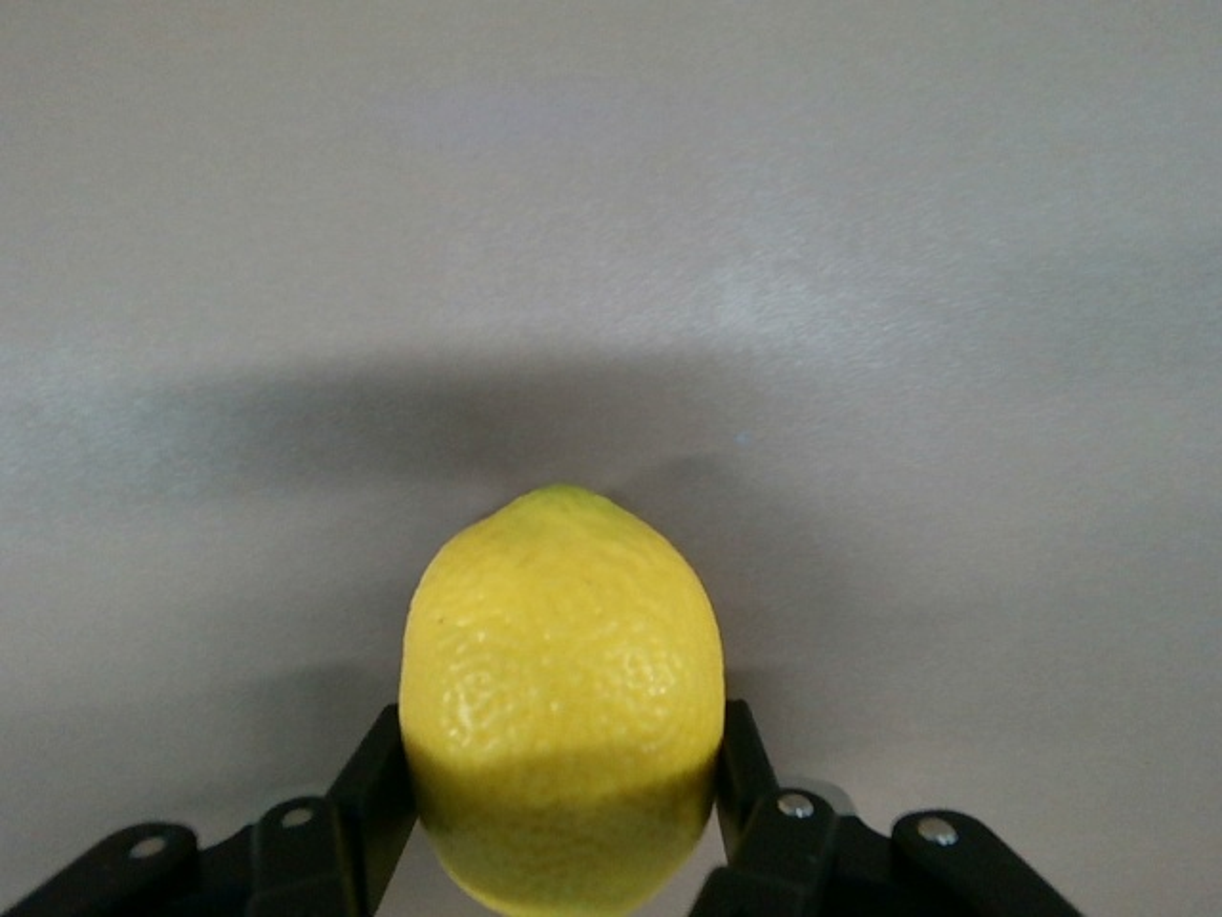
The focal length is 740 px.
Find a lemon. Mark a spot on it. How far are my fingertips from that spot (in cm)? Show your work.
Where the fingertips would meet: pixel (566, 730), depth ~ 16.4 cm
Lemon: pixel (562, 688), depth ~ 12.1 cm
Ahead = object depth - fingertip depth = 12.1 - 16.4 = -4.3 cm
Right of the fingertips ~ 0.2 cm
Down from the fingertips ~ -2.3 cm
Total distance = sqrt(ahead**2 + right**2 + down**2) = sqrt((-4.3)**2 + 0.2**2 + (-2.3)**2) = 4.9 cm
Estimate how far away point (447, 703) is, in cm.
12.4
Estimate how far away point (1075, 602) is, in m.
0.179
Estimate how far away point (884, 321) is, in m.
0.173
